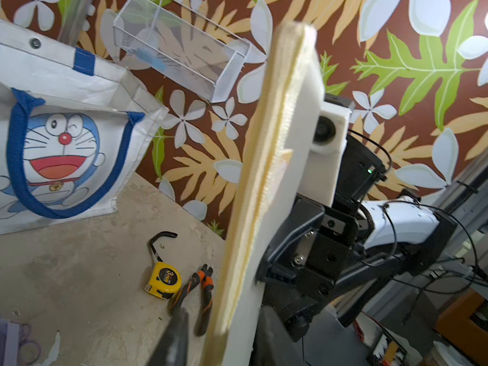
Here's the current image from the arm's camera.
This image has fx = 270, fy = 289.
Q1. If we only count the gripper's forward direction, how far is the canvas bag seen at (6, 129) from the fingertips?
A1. Around 233 millimeters.

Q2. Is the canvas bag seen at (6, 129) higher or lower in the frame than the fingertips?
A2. Higher.

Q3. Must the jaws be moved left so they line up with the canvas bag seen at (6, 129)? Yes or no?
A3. Yes.

